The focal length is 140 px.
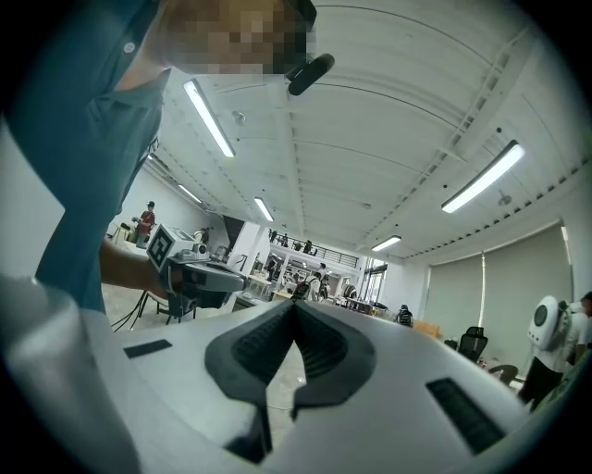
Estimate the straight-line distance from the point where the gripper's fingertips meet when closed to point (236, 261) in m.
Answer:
5.80

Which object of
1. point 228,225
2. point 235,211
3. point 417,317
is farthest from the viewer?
point 228,225

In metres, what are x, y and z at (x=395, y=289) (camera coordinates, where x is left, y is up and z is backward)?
(-3.547, -1.952, -4.304)

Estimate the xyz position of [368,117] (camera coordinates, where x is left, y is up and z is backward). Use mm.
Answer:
(-695, 1166, -1041)

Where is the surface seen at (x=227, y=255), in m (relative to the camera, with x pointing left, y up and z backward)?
(3.145, -0.901, -5.787)

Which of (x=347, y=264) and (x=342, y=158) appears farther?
(x=347, y=264)

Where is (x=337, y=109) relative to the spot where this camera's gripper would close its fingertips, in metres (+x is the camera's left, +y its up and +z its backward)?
(-0.399, 1.312, -0.982)

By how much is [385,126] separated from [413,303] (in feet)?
14.88

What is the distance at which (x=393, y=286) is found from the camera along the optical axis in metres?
4.45

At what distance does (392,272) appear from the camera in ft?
15.66

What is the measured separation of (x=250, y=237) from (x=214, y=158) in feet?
11.94

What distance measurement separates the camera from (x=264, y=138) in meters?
1.70

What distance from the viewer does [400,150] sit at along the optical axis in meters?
1.22

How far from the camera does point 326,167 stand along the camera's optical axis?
1909 mm

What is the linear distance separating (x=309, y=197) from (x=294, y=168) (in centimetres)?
85.6

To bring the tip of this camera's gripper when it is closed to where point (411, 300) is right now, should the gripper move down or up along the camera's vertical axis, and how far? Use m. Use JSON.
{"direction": "down", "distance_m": 1.904}

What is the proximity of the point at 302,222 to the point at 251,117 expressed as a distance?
2.96m

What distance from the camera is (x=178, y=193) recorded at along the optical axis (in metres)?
4.00

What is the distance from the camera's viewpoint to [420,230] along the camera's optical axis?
7.990 feet

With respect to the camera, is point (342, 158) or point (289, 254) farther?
point (289, 254)

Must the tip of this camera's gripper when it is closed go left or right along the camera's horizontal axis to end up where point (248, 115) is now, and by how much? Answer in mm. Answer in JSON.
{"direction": "left", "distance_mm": 613}

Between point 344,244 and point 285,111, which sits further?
point 344,244

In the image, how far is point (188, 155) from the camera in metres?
2.48

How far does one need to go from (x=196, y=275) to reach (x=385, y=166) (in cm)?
205.7

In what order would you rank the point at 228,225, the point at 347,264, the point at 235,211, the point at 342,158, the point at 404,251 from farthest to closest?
the point at 347,264 > the point at 228,225 > the point at 235,211 > the point at 404,251 > the point at 342,158

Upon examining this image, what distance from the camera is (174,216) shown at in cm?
414.1

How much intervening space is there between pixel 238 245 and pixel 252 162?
3742 millimetres
